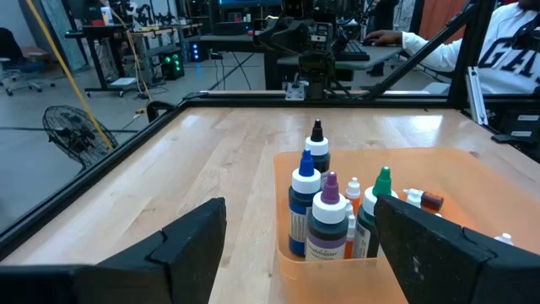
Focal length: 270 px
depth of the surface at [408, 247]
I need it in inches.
approximately 3 inches
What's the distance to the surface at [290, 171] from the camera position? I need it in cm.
approximately 36 centimetres
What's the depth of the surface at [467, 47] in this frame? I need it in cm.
approximately 65 centimetres
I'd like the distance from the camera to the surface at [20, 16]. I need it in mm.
approximately 4732 millimetres
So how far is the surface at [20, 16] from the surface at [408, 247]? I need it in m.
approximately 6.87 metres
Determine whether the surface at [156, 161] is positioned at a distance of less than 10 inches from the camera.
no
